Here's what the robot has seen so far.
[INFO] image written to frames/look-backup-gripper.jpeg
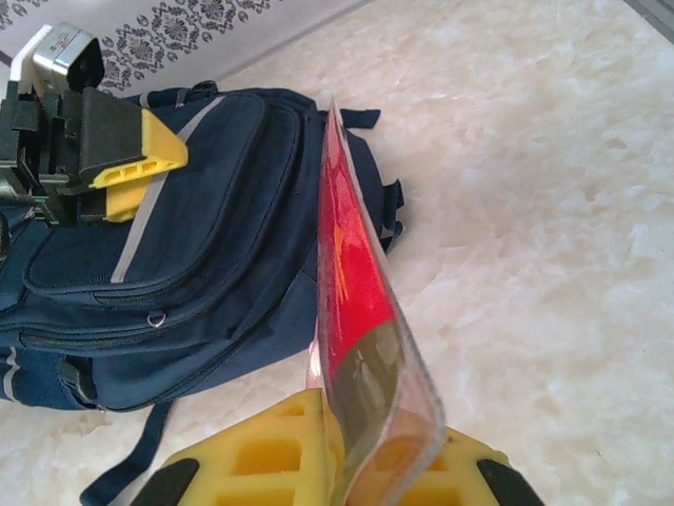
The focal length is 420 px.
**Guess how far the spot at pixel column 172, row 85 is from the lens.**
62.2 cm

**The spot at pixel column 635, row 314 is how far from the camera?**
25.9 cm

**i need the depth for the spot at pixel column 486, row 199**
33.8 cm

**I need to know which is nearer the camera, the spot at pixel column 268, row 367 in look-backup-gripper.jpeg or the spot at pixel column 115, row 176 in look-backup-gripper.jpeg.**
The spot at pixel column 115, row 176 in look-backup-gripper.jpeg

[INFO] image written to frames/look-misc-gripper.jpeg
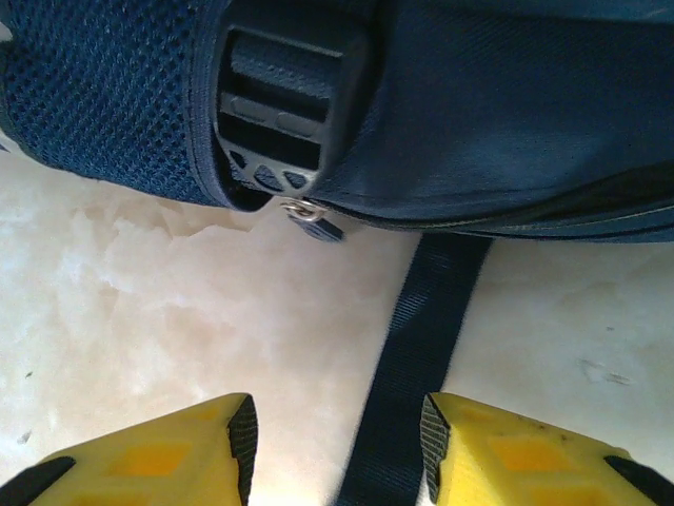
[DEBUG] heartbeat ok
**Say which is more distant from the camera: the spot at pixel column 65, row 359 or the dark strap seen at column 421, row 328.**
The spot at pixel column 65, row 359

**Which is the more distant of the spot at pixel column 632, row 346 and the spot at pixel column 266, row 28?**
The spot at pixel column 632, row 346

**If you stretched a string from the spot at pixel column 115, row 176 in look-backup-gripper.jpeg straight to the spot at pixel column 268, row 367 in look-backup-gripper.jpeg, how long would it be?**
18.5 cm

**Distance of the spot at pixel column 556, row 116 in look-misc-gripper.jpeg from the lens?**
7.8 cm

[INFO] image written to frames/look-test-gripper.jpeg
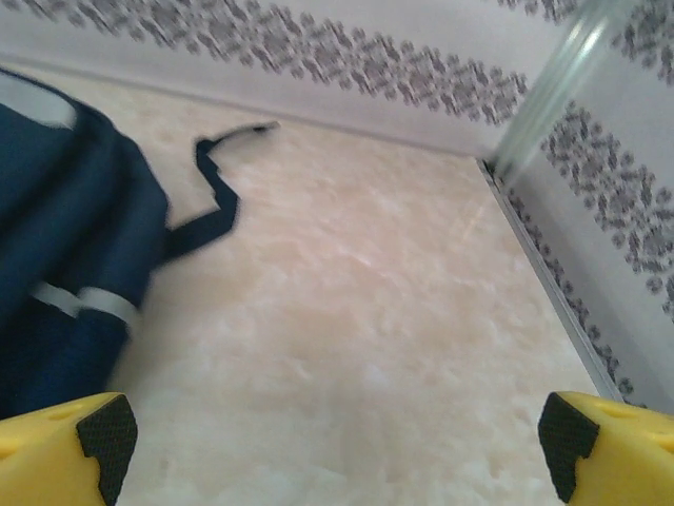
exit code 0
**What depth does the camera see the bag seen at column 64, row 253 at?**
19.8 cm

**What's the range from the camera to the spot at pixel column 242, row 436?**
22.9 cm

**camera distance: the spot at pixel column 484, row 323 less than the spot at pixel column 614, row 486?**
No

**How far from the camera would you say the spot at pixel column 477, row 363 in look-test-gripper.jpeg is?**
31.1 cm

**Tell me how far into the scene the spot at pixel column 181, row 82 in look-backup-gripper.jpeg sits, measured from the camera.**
62.2 cm

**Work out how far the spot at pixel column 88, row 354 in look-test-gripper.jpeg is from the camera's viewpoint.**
18.4 cm

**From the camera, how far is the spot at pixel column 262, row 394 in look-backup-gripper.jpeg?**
33.5 cm

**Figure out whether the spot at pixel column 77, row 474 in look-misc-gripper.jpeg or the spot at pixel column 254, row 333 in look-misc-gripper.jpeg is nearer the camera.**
The spot at pixel column 77, row 474 in look-misc-gripper.jpeg

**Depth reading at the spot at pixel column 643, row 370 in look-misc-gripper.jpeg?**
13.5 cm

